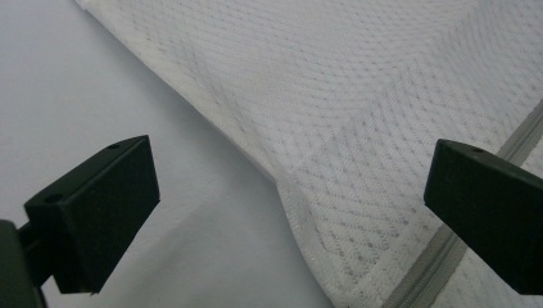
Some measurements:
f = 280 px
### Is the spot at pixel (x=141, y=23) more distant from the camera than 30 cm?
No

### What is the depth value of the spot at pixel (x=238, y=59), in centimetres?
Roughly 16.1 cm from the viewpoint.

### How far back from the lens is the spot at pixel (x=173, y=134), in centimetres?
Depth: 14.0 cm.

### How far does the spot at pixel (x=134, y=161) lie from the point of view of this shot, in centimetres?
Maybe 8.0 cm.

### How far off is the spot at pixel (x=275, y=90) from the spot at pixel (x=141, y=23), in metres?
About 0.096 m, straight-line.

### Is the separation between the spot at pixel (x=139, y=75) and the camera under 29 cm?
Yes

